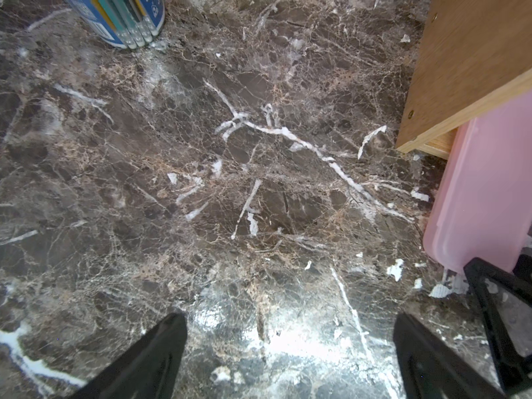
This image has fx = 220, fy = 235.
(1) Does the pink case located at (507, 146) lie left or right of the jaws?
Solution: right
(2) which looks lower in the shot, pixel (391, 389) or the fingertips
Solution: pixel (391, 389)
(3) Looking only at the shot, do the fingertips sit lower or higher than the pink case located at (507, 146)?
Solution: lower
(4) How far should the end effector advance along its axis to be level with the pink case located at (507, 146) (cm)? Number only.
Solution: 11.0
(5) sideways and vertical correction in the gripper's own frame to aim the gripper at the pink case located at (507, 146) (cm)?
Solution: right: 17.1, then up: 4.4
